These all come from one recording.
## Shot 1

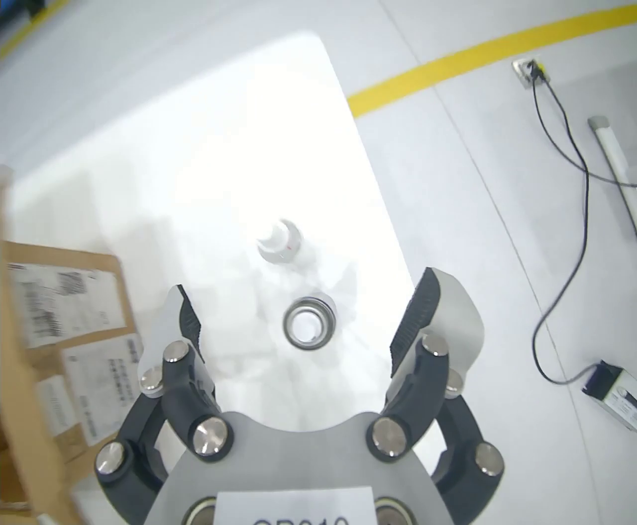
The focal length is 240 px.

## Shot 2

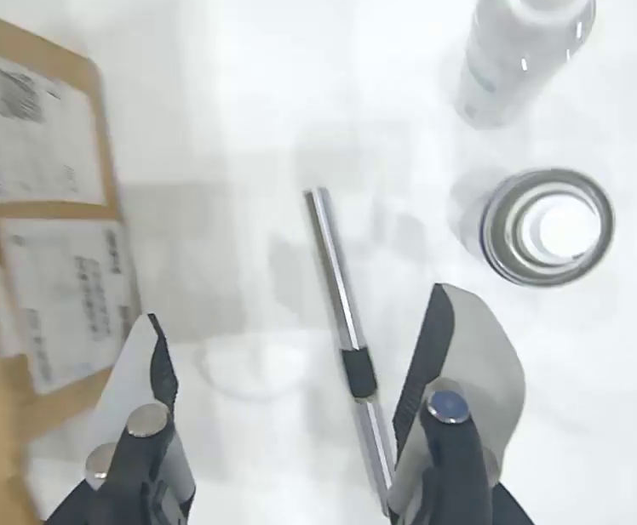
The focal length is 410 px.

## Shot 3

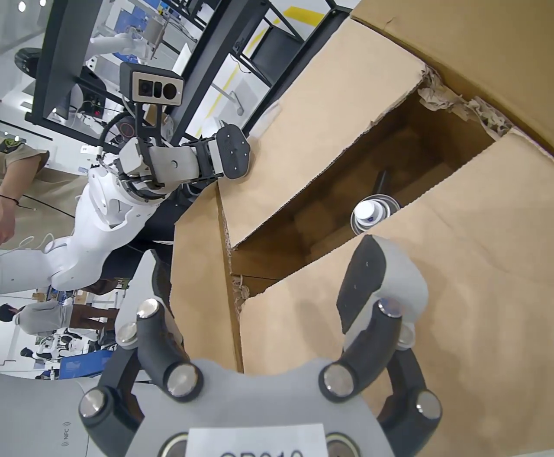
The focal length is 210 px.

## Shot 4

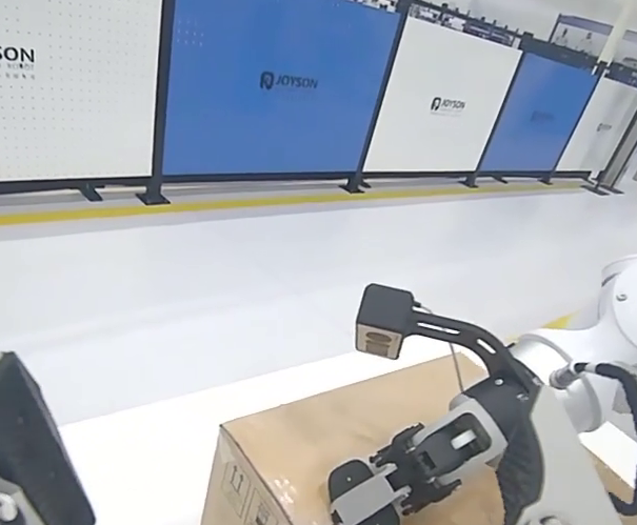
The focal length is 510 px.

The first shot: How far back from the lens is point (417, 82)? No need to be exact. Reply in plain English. Roughly 862 millimetres from the viewpoint.
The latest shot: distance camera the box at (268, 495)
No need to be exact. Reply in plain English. I'd estimate 324 millimetres.
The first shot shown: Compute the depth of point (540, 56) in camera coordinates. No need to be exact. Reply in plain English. It's about 808 millimetres away.
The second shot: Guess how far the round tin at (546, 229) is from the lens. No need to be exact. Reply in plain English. That's 139 millimetres.
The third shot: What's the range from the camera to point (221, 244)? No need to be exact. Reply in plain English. It's about 243 millimetres away.
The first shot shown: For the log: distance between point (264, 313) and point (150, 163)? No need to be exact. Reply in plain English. Estimated: 258 millimetres.
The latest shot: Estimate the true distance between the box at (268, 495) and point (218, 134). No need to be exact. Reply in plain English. About 2515 millimetres apart.
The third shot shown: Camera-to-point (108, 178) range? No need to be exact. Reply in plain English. Approximately 290 millimetres.
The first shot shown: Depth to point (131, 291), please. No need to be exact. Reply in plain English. It's roughly 318 millimetres from the lens.
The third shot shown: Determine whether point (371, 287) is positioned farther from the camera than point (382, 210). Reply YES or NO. NO.
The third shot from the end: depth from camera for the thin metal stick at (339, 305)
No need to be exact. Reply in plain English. Around 261 millimetres.
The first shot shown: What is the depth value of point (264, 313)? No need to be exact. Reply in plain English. Looks like 292 millimetres.
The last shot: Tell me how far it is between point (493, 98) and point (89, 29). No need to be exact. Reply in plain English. That's roughly 2765 millimetres.
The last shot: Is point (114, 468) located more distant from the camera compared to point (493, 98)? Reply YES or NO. NO.
